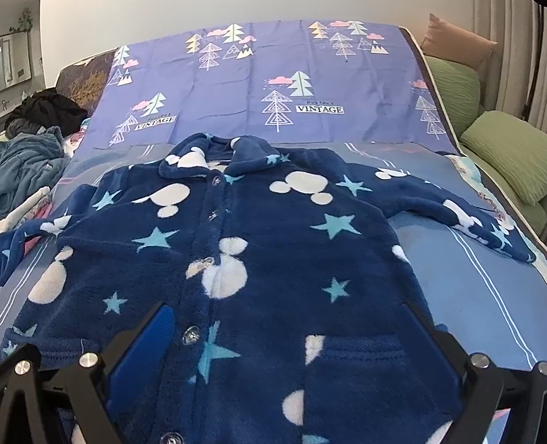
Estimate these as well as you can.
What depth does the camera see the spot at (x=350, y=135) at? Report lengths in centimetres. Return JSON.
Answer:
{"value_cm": 81.5}
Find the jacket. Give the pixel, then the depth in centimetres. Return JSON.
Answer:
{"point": [265, 263], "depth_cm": 25.4}
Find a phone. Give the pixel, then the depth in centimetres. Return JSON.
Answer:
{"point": null, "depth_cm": null}
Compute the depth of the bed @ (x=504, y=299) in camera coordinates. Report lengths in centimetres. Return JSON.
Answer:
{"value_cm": 22.5}
